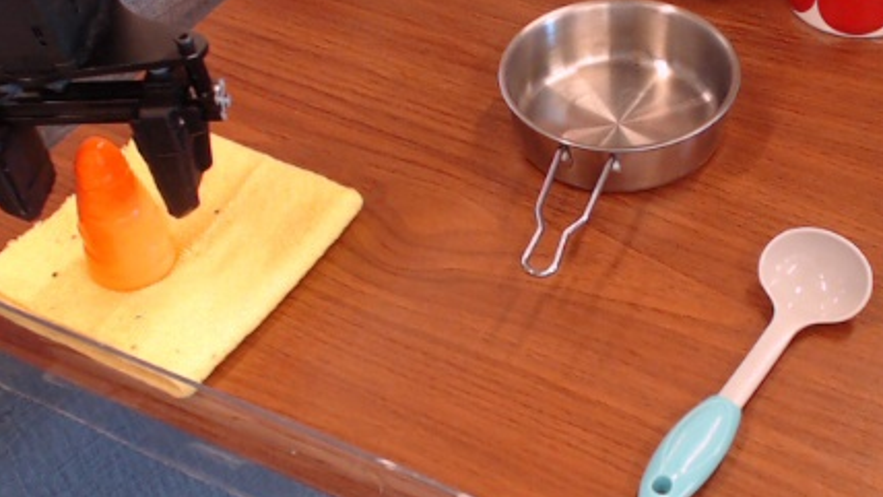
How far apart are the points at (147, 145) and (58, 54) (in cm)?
3.9
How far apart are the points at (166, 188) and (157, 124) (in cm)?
3.0
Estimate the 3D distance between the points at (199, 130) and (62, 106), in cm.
4.4
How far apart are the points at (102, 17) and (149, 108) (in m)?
0.035
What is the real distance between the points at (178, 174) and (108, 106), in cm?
3.0
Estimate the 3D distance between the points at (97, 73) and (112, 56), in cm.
0.7
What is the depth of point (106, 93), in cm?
39.9
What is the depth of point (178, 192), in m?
0.414
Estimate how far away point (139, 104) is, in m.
0.395
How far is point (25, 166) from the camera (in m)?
0.427
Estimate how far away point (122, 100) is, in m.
0.397
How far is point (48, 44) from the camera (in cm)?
37.2
